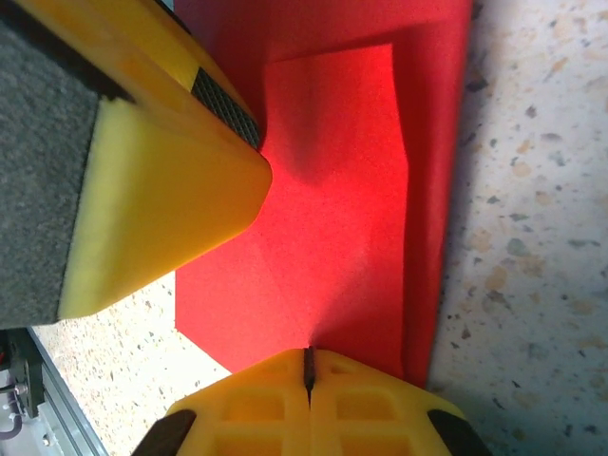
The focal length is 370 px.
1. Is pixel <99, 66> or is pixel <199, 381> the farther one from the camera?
pixel <199, 381>
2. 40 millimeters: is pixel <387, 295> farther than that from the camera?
yes
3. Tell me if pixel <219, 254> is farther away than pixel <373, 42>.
yes
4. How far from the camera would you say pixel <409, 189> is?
around 70 millimeters
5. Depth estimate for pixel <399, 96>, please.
around 69 millimeters
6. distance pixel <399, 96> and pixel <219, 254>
around 71 millimeters
